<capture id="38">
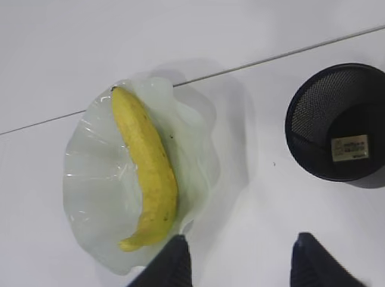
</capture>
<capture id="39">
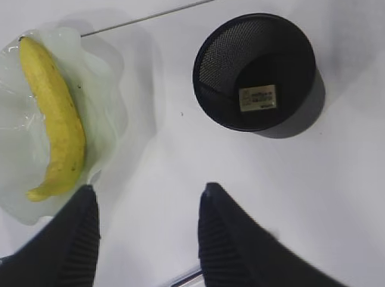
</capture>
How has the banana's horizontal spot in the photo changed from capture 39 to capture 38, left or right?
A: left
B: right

B

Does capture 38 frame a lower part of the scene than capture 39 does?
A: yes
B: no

B

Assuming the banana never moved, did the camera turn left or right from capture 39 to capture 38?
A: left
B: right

A

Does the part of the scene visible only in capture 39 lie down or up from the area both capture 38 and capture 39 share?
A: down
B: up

A

